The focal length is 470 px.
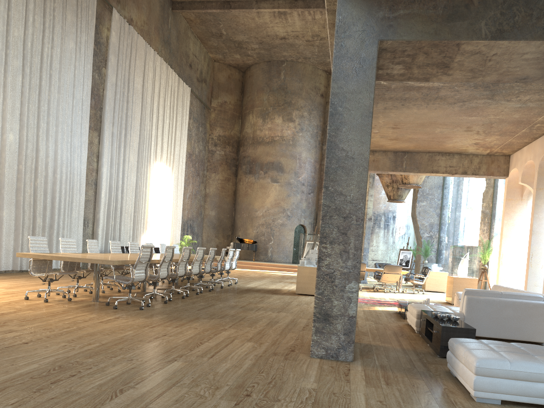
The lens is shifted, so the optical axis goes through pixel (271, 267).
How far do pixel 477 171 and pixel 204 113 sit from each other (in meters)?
17.7

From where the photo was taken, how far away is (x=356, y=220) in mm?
4758

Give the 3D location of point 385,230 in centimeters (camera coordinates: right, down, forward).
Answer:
(619, -197, 2537)

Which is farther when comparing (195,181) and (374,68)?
(195,181)

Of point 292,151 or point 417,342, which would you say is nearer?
point 417,342

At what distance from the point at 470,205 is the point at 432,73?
36179 millimetres

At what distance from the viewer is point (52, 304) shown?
7.23 metres

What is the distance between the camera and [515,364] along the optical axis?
365 centimetres

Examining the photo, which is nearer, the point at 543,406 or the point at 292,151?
the point at 543,406

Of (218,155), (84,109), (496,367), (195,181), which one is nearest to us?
(496,367)

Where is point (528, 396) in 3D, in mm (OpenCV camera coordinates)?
(2001, 1006, 3644)

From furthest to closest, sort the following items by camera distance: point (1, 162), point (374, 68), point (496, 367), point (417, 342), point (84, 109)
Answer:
1. point (84, 109)
2. point (1, 162)
3. point (417, 342)
4. point (374, 68)
5. point (496, 367)

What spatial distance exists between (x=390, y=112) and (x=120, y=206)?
1124 cm

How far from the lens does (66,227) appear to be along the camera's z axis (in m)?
13.8

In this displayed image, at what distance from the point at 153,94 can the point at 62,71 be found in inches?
247

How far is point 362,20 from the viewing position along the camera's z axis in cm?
470

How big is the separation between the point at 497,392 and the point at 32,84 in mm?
12735

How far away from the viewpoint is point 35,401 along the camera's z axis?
3025 mm

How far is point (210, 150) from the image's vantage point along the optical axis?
27.0 metres

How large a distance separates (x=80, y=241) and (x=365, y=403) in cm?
1315

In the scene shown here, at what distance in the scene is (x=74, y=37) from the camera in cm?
1346

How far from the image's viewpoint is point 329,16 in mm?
5452

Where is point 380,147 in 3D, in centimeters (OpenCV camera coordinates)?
(274, -302, 1184)
